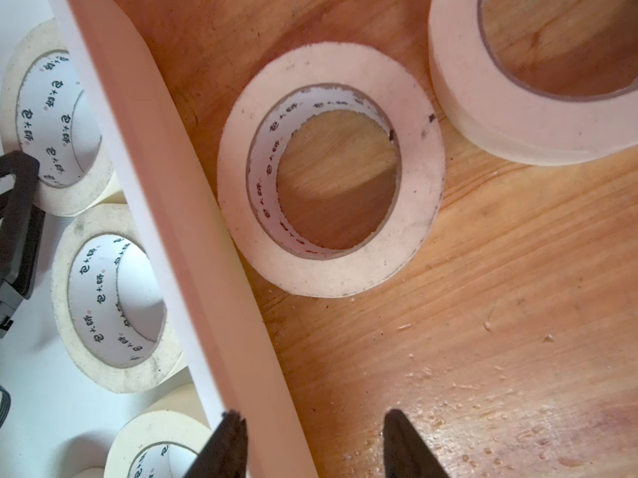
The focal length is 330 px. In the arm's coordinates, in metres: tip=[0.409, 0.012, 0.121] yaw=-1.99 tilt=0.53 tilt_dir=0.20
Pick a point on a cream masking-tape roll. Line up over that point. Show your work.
Cream masking-tape roll: pixel (48, 124)
Where the gripper would land: (372, 330)
Error right in the picture ≈ -0.232 m
Error up in the picture ≈ 0.123 m
Picture right, in the arm's axes = (cos(yaw), sin(yaw)) = (cos(-1.99), sin(-1.99)) = (-0.407, -0.913)
Picture up, in the arm's axes = (-sin(yaw), cos(yaw)) = (0.913, -0.407)
Move = error right × picture right + error up × picture up = -0.232 × (-0.407, -0.913) + 0.123 × (0.913, -0.407) = (0.207, 0.162) m
Target = tip + move = (0.409, 0.012) + (0.207, 0.162) = (0.616, 0.174) m
Length of the move = √(0.207² + 0.162²) = 0.263 m
Lined up before the move (within 0.02 m)? 0.263 ≥ 0.02, so no
